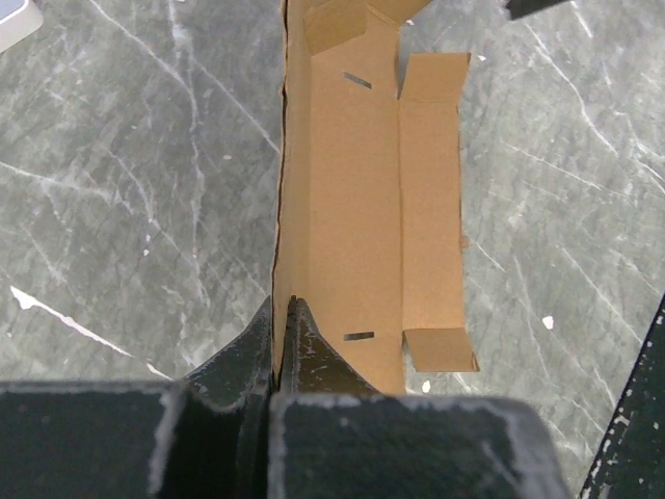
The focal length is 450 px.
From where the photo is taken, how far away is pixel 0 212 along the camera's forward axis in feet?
1.033

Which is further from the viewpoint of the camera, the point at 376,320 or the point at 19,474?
the point at 376,320

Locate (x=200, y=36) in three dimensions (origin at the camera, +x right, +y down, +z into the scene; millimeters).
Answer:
(-106, -170, 352)

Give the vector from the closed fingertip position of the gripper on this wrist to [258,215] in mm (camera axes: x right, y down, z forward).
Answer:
(-42, -44, 187)

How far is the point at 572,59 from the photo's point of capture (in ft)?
1.260

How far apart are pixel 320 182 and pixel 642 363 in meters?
0.281

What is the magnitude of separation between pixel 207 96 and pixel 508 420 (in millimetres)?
357

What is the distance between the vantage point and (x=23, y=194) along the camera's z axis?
31.9 cm

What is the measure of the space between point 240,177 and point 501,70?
231mm

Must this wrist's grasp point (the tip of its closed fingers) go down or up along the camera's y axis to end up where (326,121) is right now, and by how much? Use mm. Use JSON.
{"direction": "up", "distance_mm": 103}

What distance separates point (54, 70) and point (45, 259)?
0.149m

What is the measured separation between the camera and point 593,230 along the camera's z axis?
36.2 centimetres

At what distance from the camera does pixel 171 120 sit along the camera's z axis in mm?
339

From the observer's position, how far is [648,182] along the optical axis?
37.4cm

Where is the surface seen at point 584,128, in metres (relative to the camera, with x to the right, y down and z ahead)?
(0.205, -0.099, 0.375)

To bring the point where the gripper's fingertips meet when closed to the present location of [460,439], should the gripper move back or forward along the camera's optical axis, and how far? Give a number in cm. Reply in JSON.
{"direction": "back", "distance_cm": 11.7}

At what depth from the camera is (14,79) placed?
0.331 meters

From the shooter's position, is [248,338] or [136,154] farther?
[136,154]

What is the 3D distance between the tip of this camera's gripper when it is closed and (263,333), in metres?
0.041

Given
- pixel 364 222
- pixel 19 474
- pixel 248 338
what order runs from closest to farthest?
pixel 19 474
pixel 248 338
pixel 364 222

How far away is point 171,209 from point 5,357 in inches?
6.13

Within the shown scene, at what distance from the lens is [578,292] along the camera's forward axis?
0.353m

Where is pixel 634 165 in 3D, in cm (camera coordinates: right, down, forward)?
(24.4, -6.8, 37.5)

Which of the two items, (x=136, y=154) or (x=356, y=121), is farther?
(x=136, y=154)

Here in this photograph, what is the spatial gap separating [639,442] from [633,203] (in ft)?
0.598

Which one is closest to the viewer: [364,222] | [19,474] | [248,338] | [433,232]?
[19,474]

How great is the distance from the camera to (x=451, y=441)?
0.105 ft
